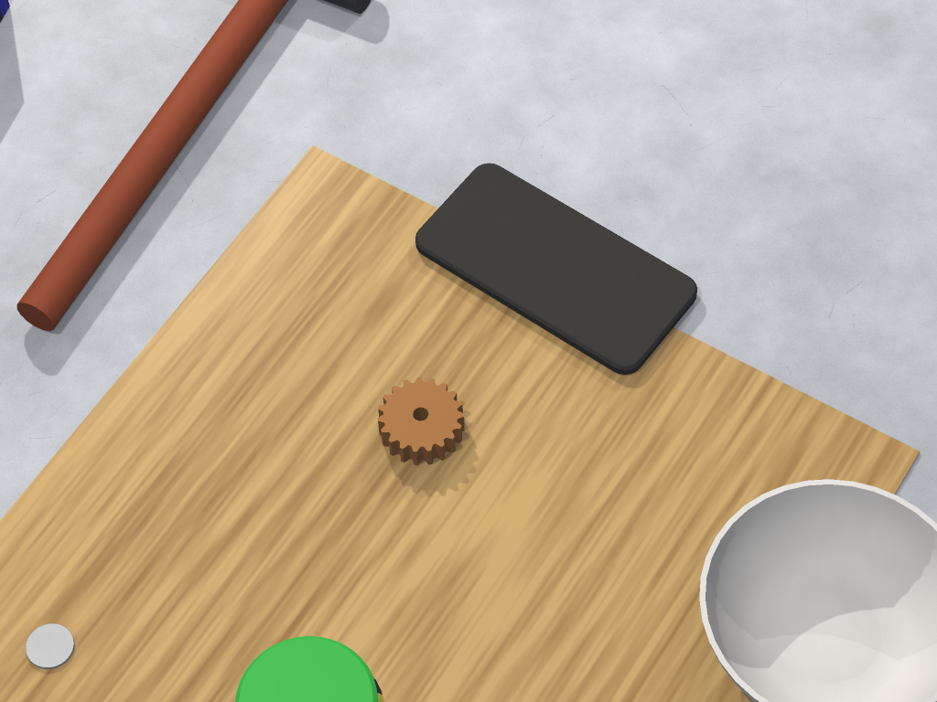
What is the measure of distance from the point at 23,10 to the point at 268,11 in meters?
0.161

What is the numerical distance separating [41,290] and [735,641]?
434mm

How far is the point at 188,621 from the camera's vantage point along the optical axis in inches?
44.30

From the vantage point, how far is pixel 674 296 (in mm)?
1218

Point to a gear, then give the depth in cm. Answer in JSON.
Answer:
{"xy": [421, 420], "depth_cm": 116.9}

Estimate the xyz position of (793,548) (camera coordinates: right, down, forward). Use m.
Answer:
(0.171, 0.104, 1.128)

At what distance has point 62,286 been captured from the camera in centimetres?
121.4

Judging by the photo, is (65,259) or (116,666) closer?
(116,666)

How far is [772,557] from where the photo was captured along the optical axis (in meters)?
1.125

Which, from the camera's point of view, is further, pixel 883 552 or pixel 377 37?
pixel 377 37

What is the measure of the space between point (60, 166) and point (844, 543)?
0.516 meters

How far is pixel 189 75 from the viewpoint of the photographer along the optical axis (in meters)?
1.292

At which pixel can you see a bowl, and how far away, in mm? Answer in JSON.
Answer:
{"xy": [825, 596], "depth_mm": 1121}

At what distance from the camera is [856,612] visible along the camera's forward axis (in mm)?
1116

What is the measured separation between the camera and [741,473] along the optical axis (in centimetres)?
116.6

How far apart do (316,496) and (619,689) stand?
0.196m

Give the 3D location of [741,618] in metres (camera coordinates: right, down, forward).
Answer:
(0.141, 0.139, 1.109)

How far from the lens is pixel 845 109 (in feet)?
4.263
